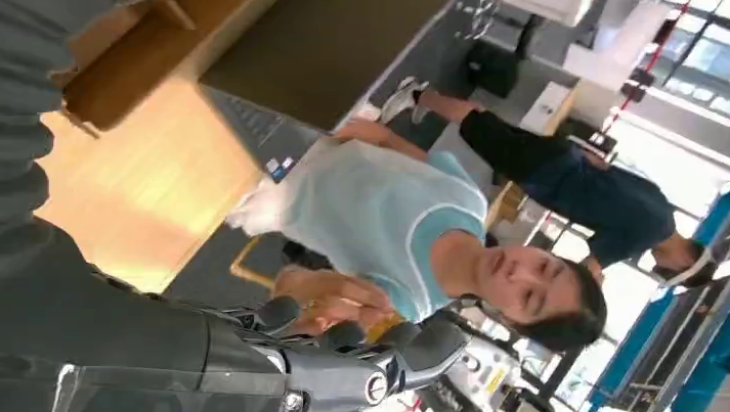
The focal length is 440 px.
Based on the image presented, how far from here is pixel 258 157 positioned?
0.635 meters

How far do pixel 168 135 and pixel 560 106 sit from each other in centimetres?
287.8

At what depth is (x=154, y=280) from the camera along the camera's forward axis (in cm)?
61.0

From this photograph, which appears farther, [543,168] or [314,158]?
[543,168]

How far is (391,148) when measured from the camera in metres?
1.085

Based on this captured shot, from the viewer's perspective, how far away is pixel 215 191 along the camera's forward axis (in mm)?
617

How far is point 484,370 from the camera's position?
2.014 m

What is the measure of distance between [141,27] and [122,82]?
0.169 ft

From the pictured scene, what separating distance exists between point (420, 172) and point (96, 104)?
0.776m

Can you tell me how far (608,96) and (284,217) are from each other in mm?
2683

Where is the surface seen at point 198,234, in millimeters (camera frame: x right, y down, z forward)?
(-244, 42, 637)

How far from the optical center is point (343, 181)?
3.306 feet

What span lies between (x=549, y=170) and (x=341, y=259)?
5.083 feet

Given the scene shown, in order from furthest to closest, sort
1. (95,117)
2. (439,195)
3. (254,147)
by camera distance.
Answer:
(439,195)
(254,147)
(95,117)

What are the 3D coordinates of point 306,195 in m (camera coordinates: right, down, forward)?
(-0.138, -0.024, 1.037)

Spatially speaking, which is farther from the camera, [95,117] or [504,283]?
[504,283]

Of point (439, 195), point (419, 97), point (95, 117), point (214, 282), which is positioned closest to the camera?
point (95, 117)

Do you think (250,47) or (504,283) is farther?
(504,283)

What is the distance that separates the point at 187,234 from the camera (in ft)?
2.026

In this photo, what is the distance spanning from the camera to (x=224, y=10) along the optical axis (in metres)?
0.313

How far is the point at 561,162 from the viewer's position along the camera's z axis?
2.159 meters

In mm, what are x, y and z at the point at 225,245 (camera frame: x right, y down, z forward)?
(-667, 192, 2092)

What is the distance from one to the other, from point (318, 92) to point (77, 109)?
17.1 centimetres
